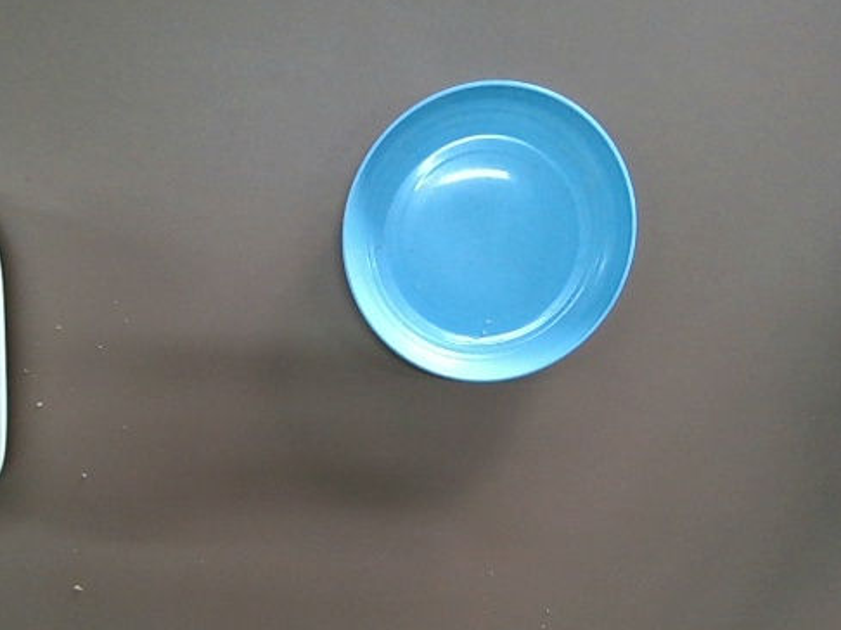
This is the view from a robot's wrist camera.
narrower than 39 cm, the blue plate at (490, 227)?
yep
